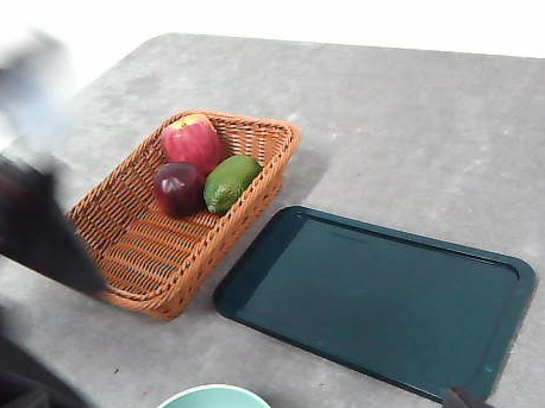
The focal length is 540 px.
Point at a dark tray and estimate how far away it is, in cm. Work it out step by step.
Location: (377, 295)
Edges: (252, 243), (511, 343)
Span in the image = sqrt((511 - 252)^2 + (343 - 243)^2) = 278 px
Real span: about 27.1 cm
Depth = focal length * real span / span in the image = 540 * 27.1 / 278 = 52.6 cm
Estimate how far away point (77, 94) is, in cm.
94.2
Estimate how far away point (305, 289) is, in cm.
52.7
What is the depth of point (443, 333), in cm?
46.0
